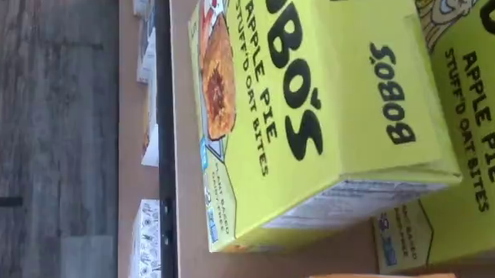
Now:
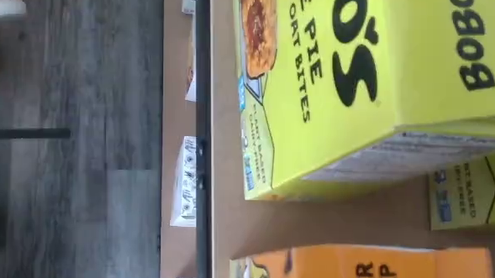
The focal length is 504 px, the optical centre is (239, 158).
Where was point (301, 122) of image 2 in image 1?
[260, 176]
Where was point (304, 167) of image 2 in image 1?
[265, 216]
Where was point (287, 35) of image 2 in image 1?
[245, 102]
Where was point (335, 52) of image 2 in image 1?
[287, 116]
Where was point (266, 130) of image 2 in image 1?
[228, 185]
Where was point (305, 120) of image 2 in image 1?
[264, 174]
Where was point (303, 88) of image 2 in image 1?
[261, 147]
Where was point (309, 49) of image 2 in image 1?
[265, 114]
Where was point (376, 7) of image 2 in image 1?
[318, 81]
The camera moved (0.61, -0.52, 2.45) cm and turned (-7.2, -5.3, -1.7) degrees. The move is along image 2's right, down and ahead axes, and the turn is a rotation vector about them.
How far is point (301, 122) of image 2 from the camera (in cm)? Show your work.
In image 1: (260, 176)
Lens distortion: small
Without the rotation = (260, 176) rotated by (7.2, 5.3, 1.7) degrees = (308, 114)
Disparity in y = 114 - 122 = -8 px, too small to triangulate
Estimated depth ≈ 19.2 cm
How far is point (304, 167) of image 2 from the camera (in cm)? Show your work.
In image 1: (265, 216)
Lens distortion: small
Without the rotation = (265, 216) rotated by (7.2, 5.3, 1.7) degrees = (311, 154)
Disparity in y = 154 - 167 = -13 px
Pixels from centre = 154 - 158 = -4 px
Depth = (focal length × move down - pixels from centre × move ahead) / disparity = (504 × (-0.52) - (-4) × 2.45) / (-13) = (-262.08 - (-9.8)) / (-13) = -252.28 / (-13) = 19.4 cm
